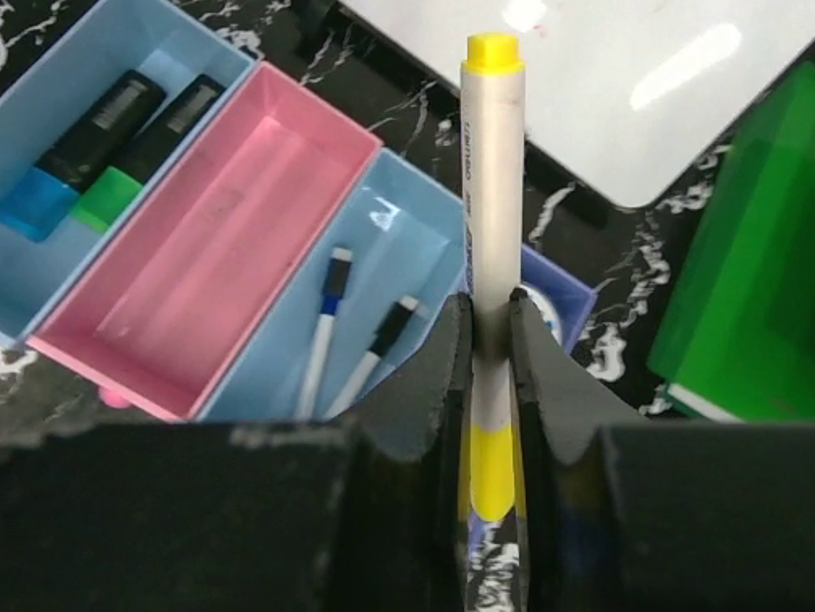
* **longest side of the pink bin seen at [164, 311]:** 6.6 inches.
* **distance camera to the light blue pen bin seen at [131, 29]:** 13.2 inches.
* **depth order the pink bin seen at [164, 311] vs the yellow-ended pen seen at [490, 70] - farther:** The pink bin.
